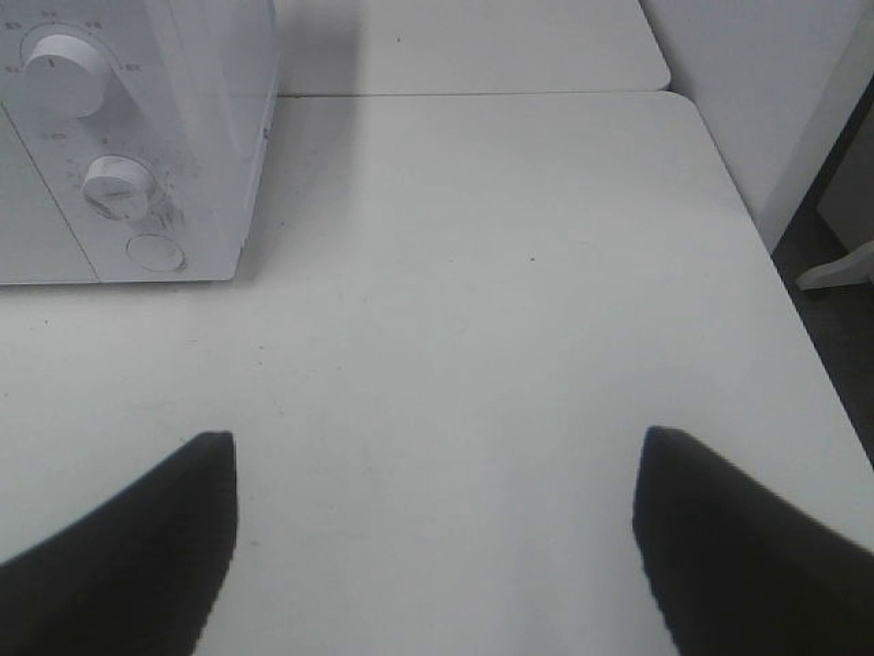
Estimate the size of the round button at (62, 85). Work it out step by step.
Physical size ≈ 3.9 cm
Endpoints: (50, 109), (85, 41)
Size in the image = √((85 − 50)² + (109 − 41)²) = 76 px
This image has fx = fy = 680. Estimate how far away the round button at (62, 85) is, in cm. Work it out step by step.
Depth = focal length × physical size ÷ size in the image = 680 × 3.9 ÷ 76 = 34.9 cm
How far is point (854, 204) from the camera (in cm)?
132.5
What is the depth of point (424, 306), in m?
0.49
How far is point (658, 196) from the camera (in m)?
0.57
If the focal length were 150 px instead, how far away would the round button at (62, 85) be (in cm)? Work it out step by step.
Depth = focal length × physical size ÷ size in the image = 150 × 3.9 ÷ 76 = 7.7 cm
